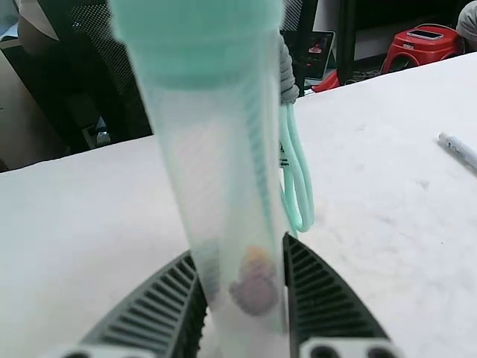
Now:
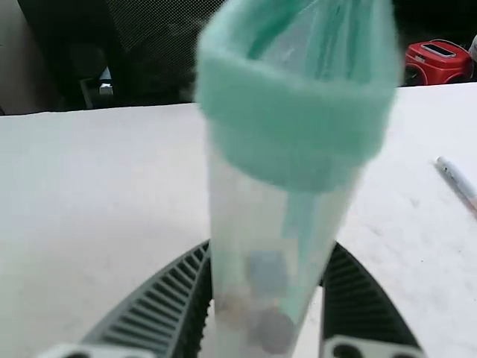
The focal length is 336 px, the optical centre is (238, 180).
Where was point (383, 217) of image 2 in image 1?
[392, 205]
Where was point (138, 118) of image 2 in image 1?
[132, 151]
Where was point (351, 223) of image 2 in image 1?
[359, 216]
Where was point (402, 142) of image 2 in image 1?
[399, 126]
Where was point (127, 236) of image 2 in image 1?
[131, 269]
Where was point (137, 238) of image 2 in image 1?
[141, 269]
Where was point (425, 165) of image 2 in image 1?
[427, 144]
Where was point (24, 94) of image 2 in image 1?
[30, 151]
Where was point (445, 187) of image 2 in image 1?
[452, 163]
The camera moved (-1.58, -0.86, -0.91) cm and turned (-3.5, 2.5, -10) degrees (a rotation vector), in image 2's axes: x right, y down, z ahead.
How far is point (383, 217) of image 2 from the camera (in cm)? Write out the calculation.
In image 1: (392, 205)
Lens distortion: small
With the camera's turn undone = (392, 205) rotated by (3.5, -2.5, 10) degrees = (369, 209)
Parallax in x = 369 - 383 = -14 px
Pixels from centre = 369 - 238 = 131 px
Depth = (focal length · move right - pixels from centre · move ahead) / parallax = (336 · (-1.58) - 131 · (-0.91)) / (-14) = (-530.88 - (-119.21)) / (-14) = -411.67 / (-14) = 29.4 cm
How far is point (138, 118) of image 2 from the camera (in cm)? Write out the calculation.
In image 1: (132, 151)
Lens distortion: small
With the camera's turn undone = (132, 151) rotated by (3.5, -2.5, 10) degrees = (123, 110)
Parallax in x = 123 - 138 = -15 px
Pixels from centre = 123 - 238 = -115 px
Depth = (focal length · move right - pixels from centre · move ahead) / parallax = (336 · (-1.58) - (-115) · (-0.91)) / (-15) = (-530.88 - 104.65) / (-15) = -635.53 / (-15) = 42.4 cm
